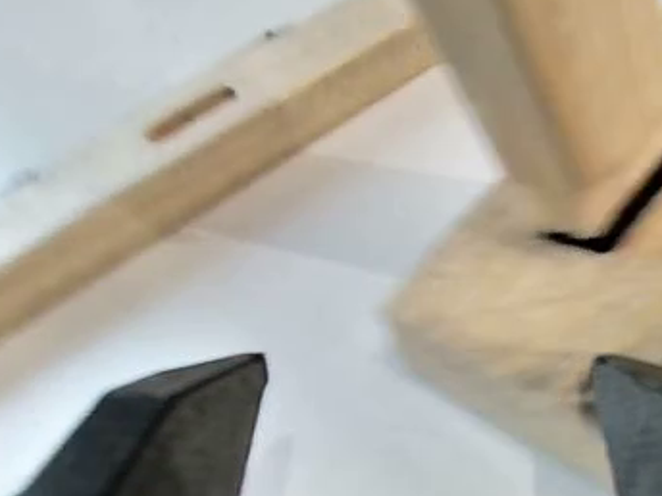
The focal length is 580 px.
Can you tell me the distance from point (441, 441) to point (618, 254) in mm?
54

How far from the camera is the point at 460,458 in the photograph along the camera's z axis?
0.377 ft

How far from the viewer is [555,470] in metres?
0.106

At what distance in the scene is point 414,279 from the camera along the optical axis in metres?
0.133

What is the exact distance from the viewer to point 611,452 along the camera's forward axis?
79 mm

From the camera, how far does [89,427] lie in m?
0.068

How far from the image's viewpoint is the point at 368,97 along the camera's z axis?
0.730 feet

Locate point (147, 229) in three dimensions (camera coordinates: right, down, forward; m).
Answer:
(-0.060, -0.005, 0.207)

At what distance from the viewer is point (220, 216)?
0.689ft

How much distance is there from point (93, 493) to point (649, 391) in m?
0.067

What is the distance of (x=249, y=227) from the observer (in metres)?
0.201

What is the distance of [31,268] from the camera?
0.643 feet

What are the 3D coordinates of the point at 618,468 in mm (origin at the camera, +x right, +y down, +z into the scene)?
(42, 32, 77)

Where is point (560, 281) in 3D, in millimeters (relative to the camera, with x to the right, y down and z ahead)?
(47, 6, 116)
